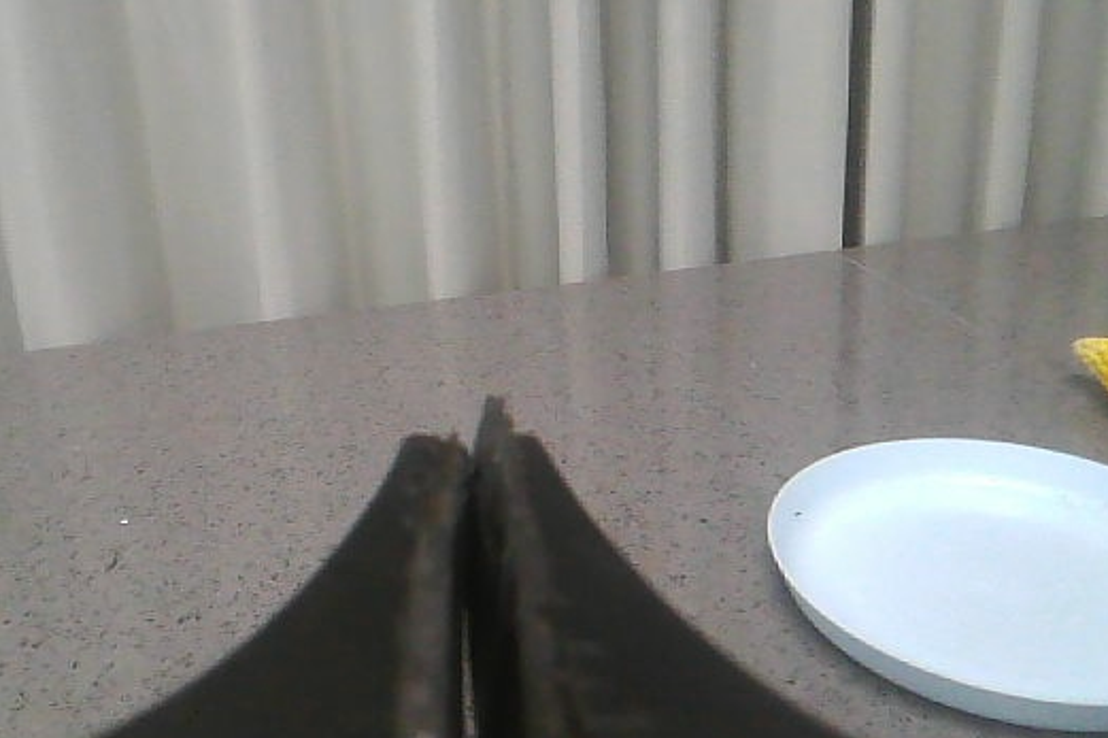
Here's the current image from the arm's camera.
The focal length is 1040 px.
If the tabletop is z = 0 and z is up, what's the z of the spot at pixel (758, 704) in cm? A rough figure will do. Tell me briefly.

Relative to the tabletop, the height of the spot at pixel (758, 704) is 22 centimeters.

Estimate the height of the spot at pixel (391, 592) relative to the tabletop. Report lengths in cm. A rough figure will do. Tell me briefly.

Relative to the tabletop, the height of the spot at pixel (391, 592) is 22 centimeters.

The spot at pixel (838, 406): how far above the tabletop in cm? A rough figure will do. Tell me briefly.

Relative to the tabletop, the height of the spot at pixel (838, 406) is 0 centimeters.

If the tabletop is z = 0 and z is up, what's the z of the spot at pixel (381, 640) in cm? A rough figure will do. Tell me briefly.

Relative to the tabletop, the height of the spot at pixel (381, 640) is 22 centimeters.

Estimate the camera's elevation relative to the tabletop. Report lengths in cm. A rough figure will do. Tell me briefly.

The camera is 27 centimeters above the tabletop.

